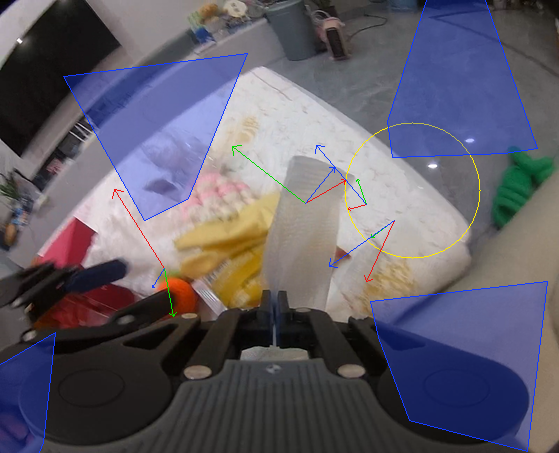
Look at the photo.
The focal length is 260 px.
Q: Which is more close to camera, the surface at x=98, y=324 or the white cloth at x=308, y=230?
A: The white cloth at x=308, y=230
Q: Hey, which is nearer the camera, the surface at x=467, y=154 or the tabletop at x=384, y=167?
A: The tabletop at x=384, y=167
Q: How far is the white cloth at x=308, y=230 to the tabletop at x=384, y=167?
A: 17.4cm
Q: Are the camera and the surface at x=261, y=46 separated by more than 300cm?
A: No
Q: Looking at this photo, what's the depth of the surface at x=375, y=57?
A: 107.3cm
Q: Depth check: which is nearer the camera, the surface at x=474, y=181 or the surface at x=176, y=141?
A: The surface at x=176, y=141
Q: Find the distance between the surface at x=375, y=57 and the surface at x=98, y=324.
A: 152.5cm
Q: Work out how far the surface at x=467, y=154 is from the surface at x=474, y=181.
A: 11.0cm
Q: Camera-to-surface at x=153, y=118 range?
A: 145.7cm
